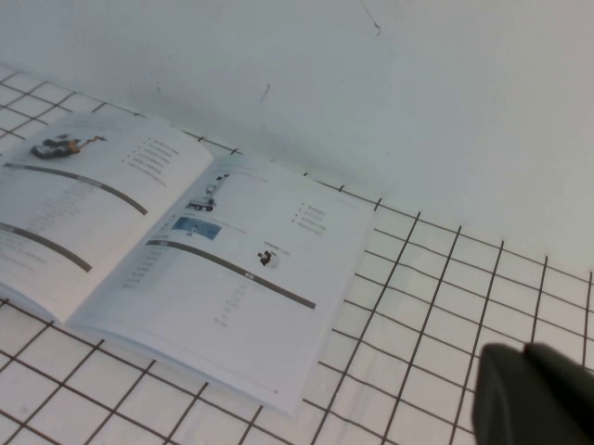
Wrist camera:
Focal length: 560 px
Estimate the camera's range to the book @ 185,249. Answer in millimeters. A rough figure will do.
around 551 mm
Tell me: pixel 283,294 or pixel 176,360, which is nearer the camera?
pixel 176,360
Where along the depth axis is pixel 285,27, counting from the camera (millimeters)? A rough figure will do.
around 591 mm
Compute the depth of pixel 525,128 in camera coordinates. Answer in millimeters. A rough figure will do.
around 553 mm
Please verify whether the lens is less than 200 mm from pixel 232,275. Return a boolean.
false
